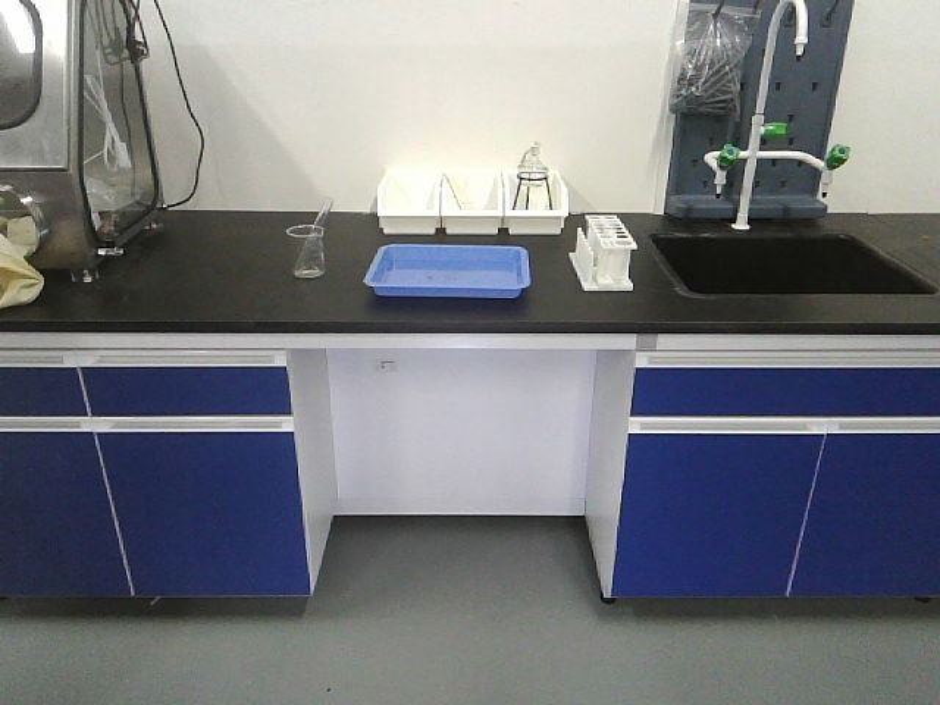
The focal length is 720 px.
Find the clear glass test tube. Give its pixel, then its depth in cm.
(326, 200), 196.9 cm
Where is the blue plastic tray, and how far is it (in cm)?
(432, 266), 162.4 cm
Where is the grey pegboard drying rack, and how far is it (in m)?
(705, 175), 1.898 m
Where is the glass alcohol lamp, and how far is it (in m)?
(532, 172), 1.871 m
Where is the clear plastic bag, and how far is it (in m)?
(711, 40), 1.777 m
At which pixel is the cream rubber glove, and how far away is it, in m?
(21, 282), 1.382 m
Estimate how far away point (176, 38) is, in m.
1.83
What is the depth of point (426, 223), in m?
1.78
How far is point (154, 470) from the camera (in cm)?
150.3
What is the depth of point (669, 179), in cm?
190.3
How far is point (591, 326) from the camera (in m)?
1.32
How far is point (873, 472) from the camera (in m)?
1.47
